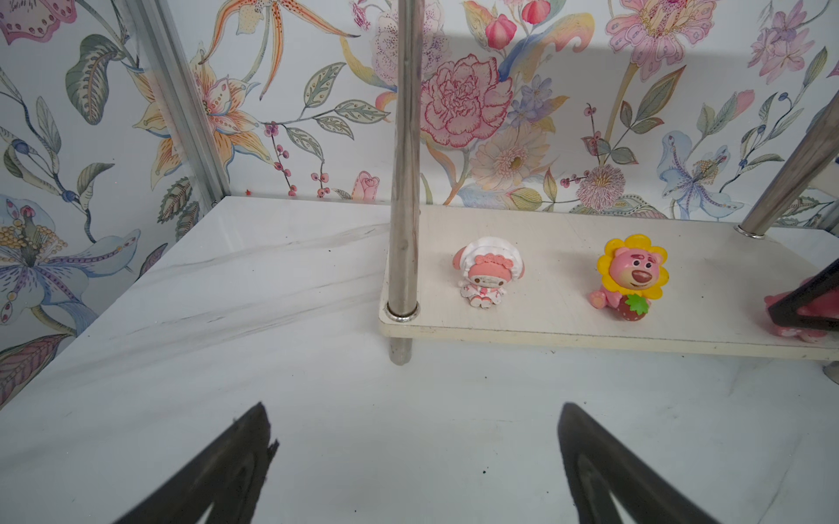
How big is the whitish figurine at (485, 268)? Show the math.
True span ≈ 6.3 cm
Edges: (462, 296), (508, 242)
Span in pixels = √((508 - 462)² + (296 - 242)²) = 71 px
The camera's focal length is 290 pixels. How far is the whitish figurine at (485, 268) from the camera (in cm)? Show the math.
Distance = focal length × true span / span in pixels = 290 × 6.3 / 71 = 25.7 cm
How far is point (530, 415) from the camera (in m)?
0.261
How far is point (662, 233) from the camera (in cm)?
37.6
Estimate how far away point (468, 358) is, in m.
0.300
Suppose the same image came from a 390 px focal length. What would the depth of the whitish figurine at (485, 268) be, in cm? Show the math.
Distance = focal length × true span / span in pixels = 390 × 6.3 / 71 = 34.6 cm
